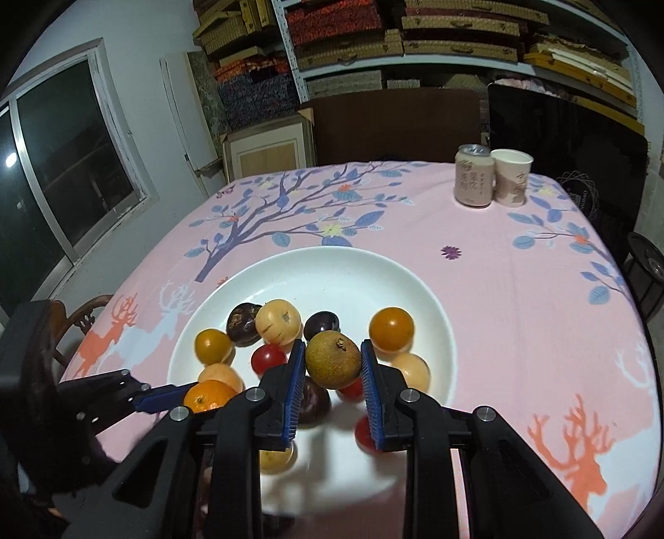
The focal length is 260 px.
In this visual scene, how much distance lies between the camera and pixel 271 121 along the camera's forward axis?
1204 mm

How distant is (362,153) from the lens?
117.0 cm

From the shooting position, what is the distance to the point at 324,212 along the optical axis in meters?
0.419

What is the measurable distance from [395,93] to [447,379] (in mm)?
1230

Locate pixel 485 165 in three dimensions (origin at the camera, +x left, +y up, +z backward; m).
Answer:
(-0.223, 0.173, -0.299)

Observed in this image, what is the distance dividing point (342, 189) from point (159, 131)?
1.312 m

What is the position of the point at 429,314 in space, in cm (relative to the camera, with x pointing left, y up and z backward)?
(-8.1, -2.6, -20.4)

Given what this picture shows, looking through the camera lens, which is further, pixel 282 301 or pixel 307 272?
pixel 307 272

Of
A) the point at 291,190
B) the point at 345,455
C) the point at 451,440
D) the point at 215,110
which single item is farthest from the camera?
the point at 215,110

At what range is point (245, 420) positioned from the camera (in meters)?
0.066

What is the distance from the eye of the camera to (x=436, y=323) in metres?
0.194

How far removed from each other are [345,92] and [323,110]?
155 millimetres

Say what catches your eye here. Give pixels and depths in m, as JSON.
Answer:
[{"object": "brown longan-like fruit", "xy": [332, 359], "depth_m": 0.109}, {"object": "plate", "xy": [374, 274], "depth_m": 0.257}]

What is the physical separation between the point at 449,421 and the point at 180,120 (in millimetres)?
1711

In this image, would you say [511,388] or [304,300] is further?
[304,300]

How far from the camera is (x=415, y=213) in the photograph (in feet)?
1.196

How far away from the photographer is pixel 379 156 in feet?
3.763

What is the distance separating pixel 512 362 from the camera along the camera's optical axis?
0.579 feet
